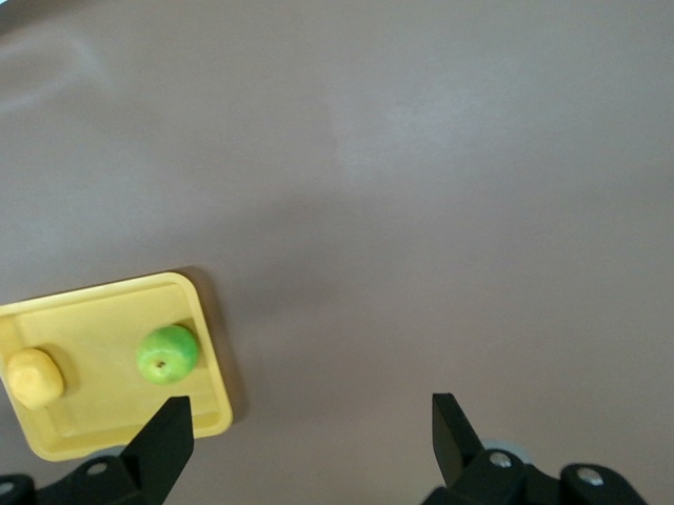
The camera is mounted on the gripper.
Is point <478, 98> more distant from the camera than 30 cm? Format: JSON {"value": true}
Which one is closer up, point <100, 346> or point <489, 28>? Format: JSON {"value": "point <489, 28>"}
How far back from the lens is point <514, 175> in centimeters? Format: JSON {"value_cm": 55.0}
